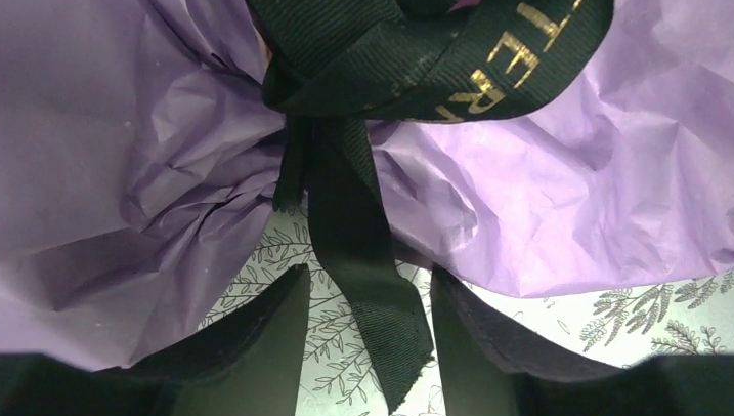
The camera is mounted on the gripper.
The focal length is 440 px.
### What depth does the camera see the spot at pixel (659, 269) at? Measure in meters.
0.16

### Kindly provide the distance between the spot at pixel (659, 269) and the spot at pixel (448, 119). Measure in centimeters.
12

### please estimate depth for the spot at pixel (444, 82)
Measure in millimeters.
87

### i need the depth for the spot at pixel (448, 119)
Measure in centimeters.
10

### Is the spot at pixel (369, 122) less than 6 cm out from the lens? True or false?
False.

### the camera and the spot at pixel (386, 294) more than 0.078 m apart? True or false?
True.

